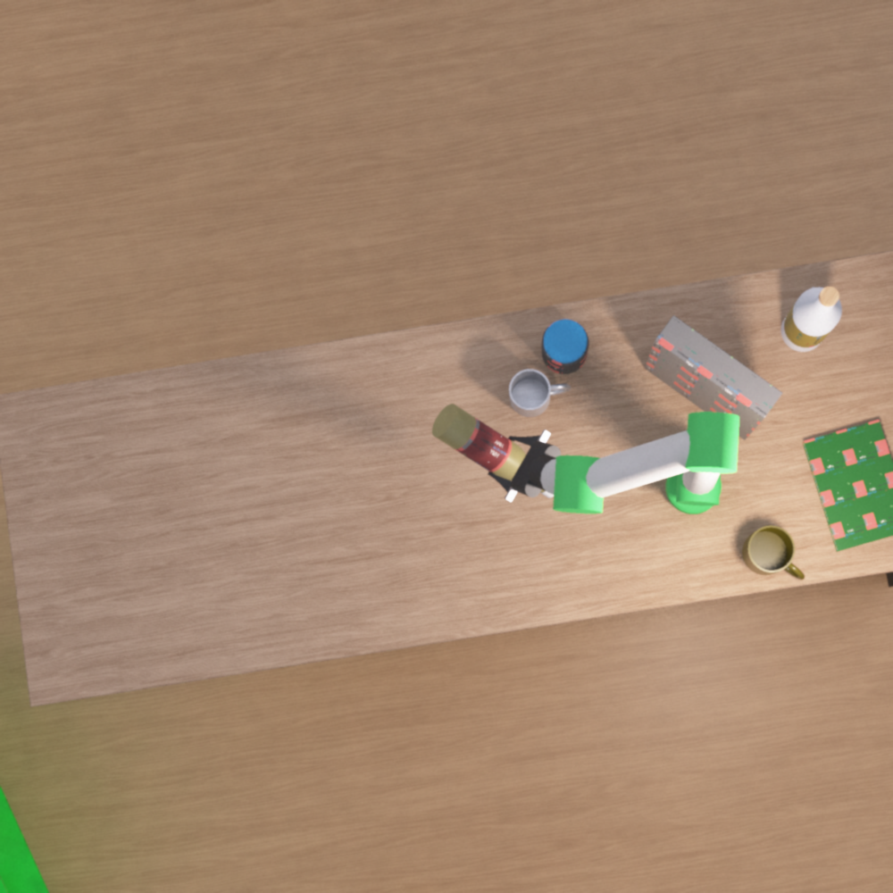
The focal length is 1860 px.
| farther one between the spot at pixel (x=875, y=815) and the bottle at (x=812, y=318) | spot at pixel (x=875, y=815) |
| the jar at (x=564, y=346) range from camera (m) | 3.18 |
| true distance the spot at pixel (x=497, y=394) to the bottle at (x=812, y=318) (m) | 0.57 |
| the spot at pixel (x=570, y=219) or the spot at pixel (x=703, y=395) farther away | spot at pixel (x=570, y=219) |
